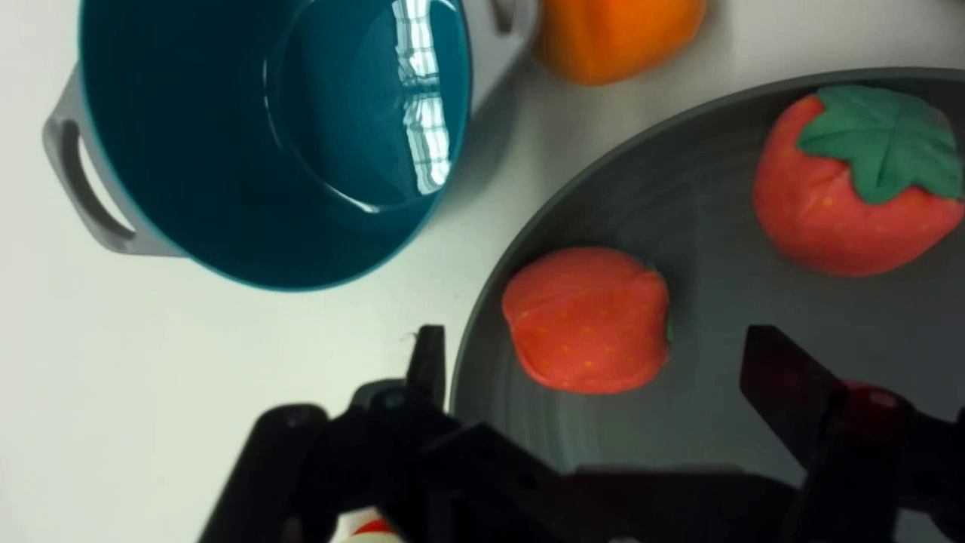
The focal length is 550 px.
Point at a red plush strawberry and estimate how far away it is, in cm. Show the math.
Pixel: (588, 320)
Endpoints: (506, 320), (666, 320)
Size in the image = 666 − 506 = 160 px
Physical size ≈ 4.9 cm
Depth = focal length × physical size ÷ size in the image = 550 × 4.9 ÷ 160 = 16.8 cm
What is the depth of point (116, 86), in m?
0.163
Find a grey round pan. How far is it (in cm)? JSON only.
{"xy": [702, 399], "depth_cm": 21.4}
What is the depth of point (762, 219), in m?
0.163
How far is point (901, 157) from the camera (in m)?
0.137
